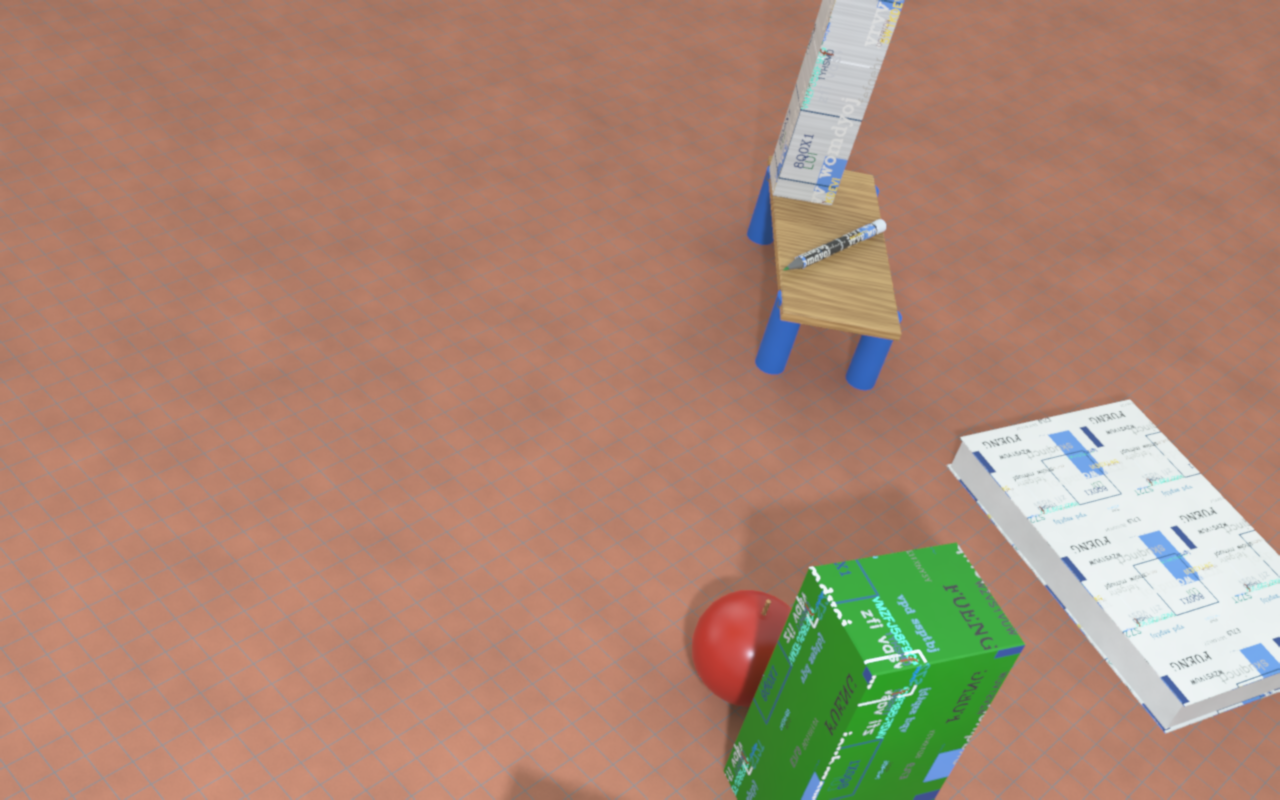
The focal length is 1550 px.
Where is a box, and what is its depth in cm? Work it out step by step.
Position in the image: (875, 681)
Edge pixels: (778, 642), (977, 726)
Apparent size = sqrt((977 - 778)^2 + (726 - 642)^2) = 216 px
True size: about 10.3 cm
Depth = focal length * true size / apparent size = 1550 * 10.3 / 216 = 73.9 cm
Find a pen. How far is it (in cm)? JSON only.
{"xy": [837, 245], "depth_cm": 108.7}
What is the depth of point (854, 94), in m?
1.076
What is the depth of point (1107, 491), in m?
1.017
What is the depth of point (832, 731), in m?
0.710
